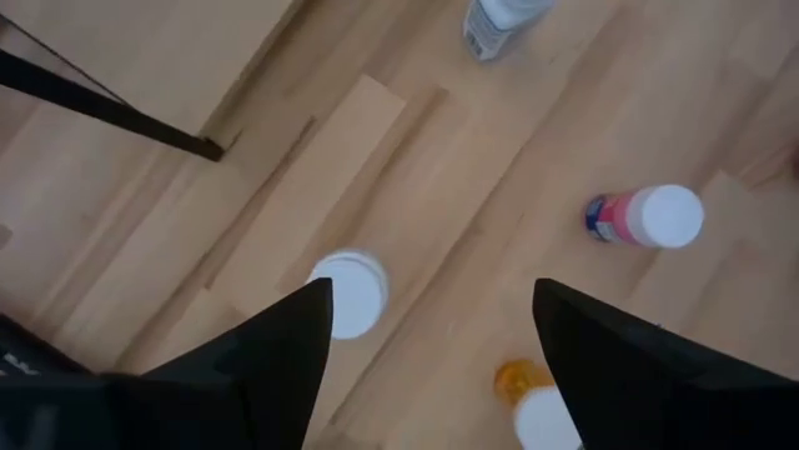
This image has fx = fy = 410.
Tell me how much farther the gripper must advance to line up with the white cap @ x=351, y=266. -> 4.0 inches.
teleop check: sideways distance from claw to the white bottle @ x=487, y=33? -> 1.9 inches to the right.
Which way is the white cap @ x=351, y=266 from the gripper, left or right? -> Left.
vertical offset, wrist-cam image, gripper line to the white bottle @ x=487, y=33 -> 3.4 inches up.
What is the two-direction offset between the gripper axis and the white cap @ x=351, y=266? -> 1.5 inches to the left / 1.5 inches down.
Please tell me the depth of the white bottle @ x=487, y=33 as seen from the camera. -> 10.9 inches.
